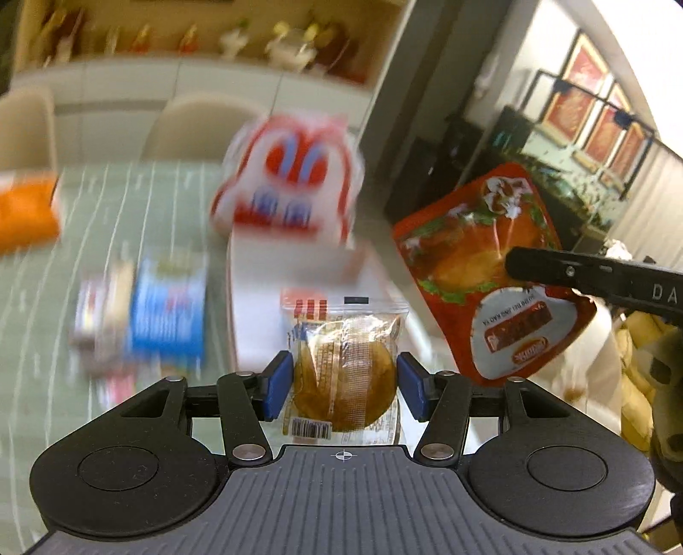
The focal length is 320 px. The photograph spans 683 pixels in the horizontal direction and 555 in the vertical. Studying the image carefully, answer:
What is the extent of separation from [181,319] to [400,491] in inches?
12.49

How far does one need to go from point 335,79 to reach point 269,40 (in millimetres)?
372

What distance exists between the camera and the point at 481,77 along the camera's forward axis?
1812mm

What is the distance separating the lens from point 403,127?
9.212 feet

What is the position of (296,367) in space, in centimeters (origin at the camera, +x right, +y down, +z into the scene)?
(-2.0, 3.6, 13.2)

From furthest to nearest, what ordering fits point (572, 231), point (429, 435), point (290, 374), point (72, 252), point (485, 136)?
point (485, 136)
point (572, 231)
point (72, 252)
point (290, 374)
point (429, 435)

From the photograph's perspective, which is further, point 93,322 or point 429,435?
point 93,322

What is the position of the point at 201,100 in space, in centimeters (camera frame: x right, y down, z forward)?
(-39.2, -50.5, 71.8)

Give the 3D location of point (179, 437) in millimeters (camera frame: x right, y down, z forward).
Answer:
(-37, 35, 60)

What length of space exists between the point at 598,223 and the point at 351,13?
176.3 centimetres

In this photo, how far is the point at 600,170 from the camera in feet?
4.91

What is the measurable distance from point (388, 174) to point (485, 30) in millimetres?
1932

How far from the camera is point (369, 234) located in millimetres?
2249

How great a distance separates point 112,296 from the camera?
10.87 inches

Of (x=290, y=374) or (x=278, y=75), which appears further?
(x=278, y=75)

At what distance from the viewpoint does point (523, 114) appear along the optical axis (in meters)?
1.69

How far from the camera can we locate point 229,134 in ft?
2.57

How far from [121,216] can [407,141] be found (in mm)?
2928

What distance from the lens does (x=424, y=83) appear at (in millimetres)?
2540

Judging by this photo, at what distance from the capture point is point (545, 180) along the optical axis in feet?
5.29

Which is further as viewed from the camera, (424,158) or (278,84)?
(424,158)

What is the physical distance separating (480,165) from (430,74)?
1263mm

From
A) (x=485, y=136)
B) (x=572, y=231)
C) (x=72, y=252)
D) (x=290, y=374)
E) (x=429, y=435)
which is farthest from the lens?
(x=485, y=136)
